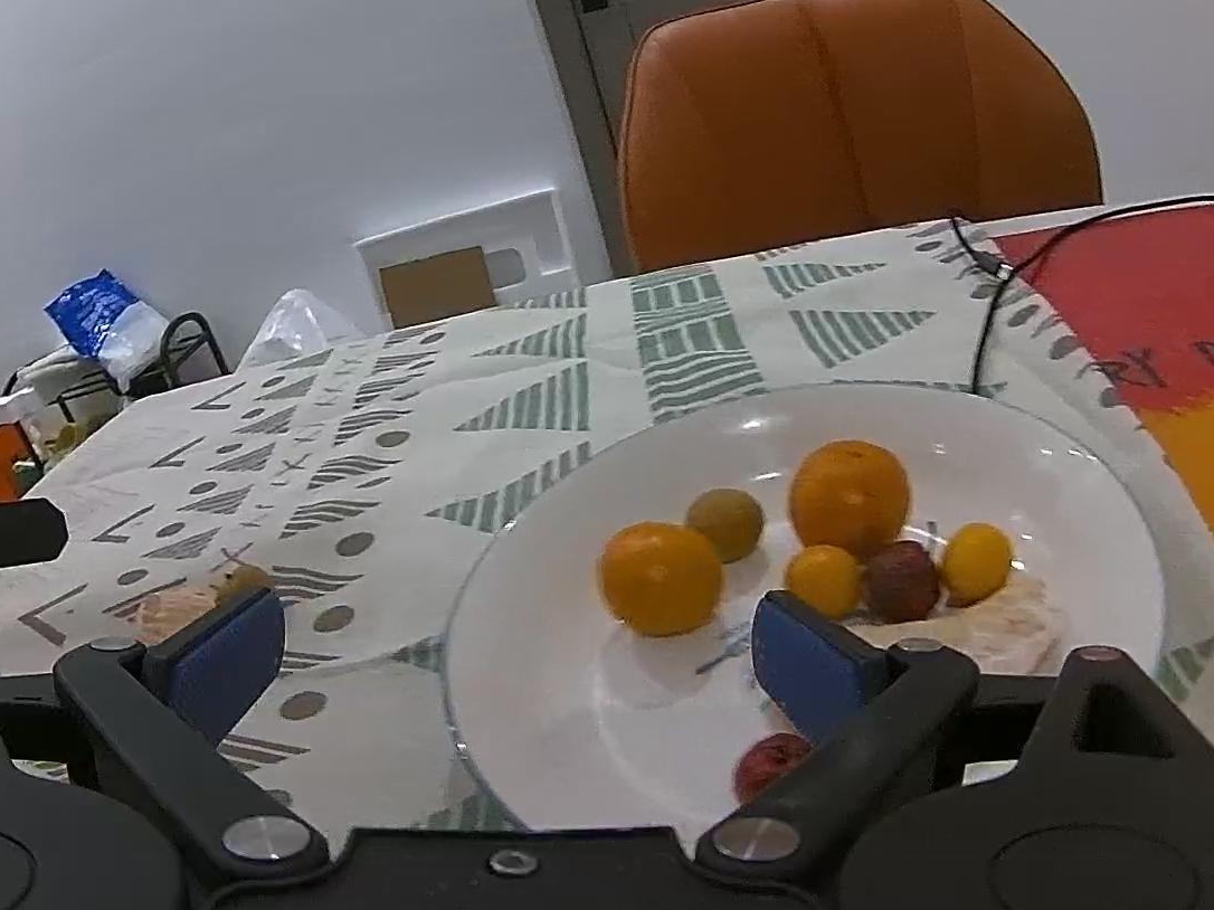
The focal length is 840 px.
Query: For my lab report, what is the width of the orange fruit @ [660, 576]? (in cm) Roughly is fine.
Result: 4 cm
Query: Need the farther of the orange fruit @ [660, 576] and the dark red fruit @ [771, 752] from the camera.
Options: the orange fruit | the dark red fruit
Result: the orange fruit
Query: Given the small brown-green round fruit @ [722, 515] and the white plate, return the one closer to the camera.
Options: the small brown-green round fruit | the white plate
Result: the white plate
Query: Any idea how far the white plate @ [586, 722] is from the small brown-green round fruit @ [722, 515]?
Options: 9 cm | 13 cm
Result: 9 cm
